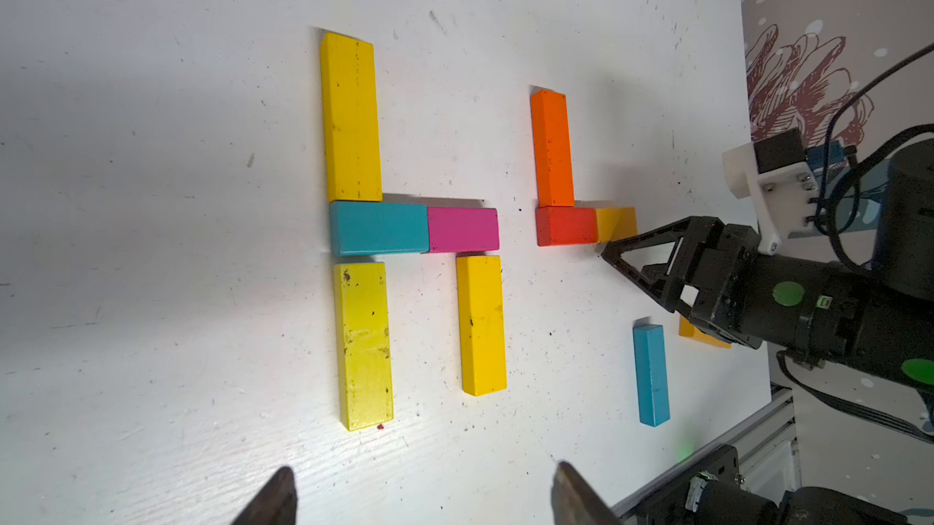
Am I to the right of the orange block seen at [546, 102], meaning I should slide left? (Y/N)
N.

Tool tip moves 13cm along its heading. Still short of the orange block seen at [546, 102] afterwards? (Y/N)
Y.

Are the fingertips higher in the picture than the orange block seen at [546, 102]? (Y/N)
N.

